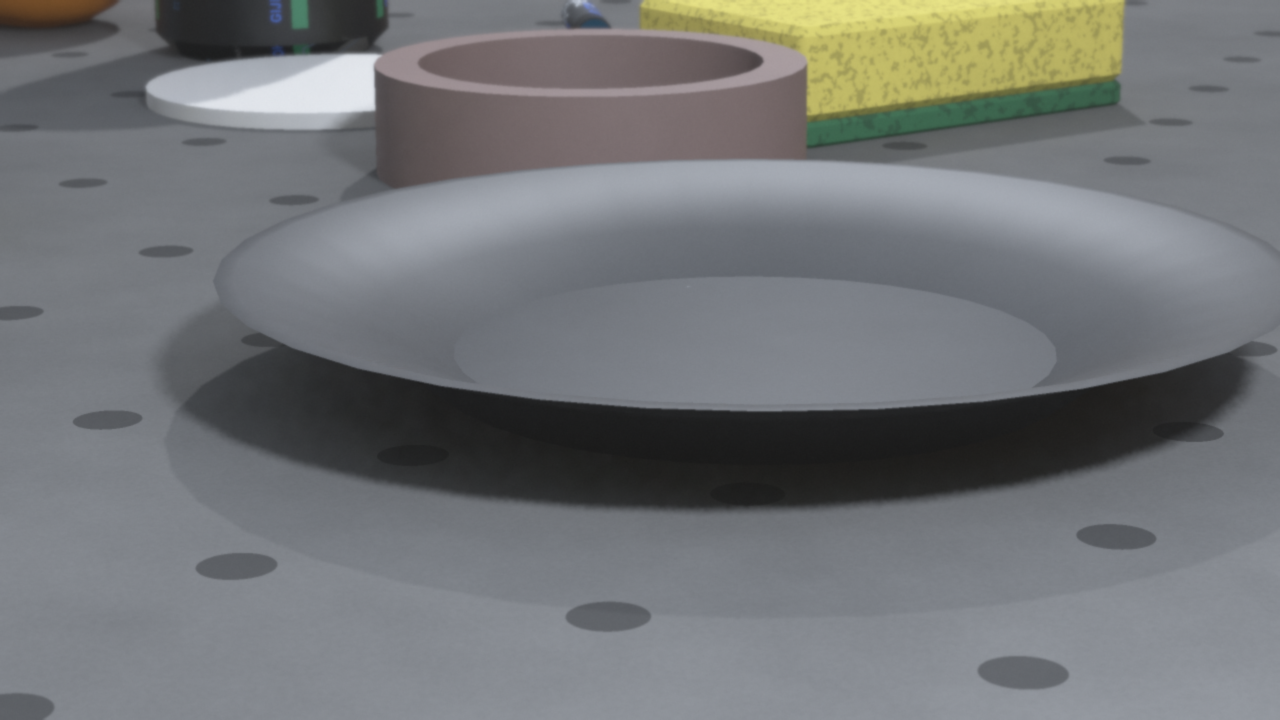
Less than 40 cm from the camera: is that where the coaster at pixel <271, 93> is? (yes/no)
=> no
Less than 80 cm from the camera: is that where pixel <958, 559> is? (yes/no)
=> yes
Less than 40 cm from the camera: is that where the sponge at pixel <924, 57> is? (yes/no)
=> no
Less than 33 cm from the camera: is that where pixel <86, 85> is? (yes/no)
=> no
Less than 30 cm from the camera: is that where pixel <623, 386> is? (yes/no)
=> no
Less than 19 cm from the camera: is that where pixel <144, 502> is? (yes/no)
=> no
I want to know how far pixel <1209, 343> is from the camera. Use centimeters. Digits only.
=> 39.0
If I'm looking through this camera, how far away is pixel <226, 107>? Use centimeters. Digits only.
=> 65.8
